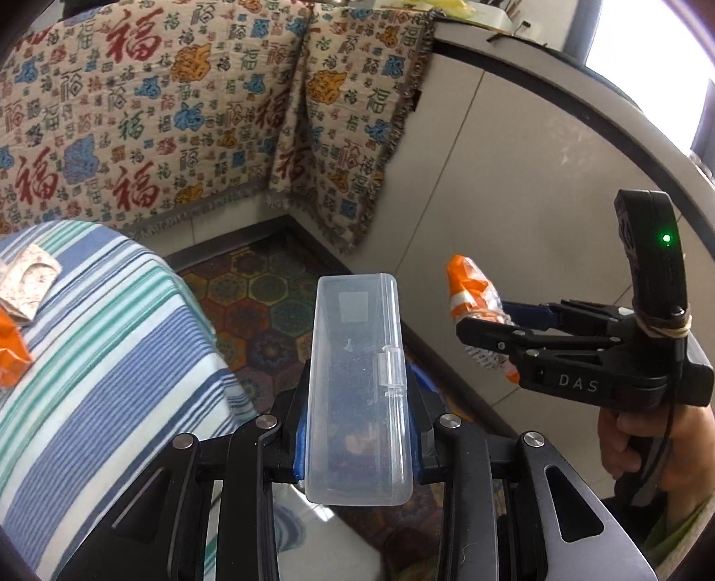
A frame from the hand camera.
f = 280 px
<question>How far off is point [521, 362] from point [191, 131]? Give it in metres.</question>
<answer>0.701 metres</answer>
<question>How much more distant than point [292, 455] is point [521, 362]? Give it in metres.</question>
<answer>0.057 metres</answer>
<question>Find the distance between point [272, 346] and the camera. Give it in metres.</question>
<answer>0.705 metres</answer>
<question>I'd like the distance from the camera to point [396, 186]. Give it in metres.</question>
<answer>0.595 metres</answer>
<question>Quick one: depth of point [365, 336]? Give it in metres.</question>
<answer>0.111 metres</answer>
<question>is the camera less than 1 metre away from point [191, 131]
(Y/N)</question>
<answer>Y</answer>
<question>What distance is point [508, 225] from the camera at? Give it in metres.</question>
<answer>0.450 metres</answer>
<question>Measure the straight-line distance from point [365, 336] to point [272, 346]. Give it in metres.</question>
<answer>0.647 metres</answer>
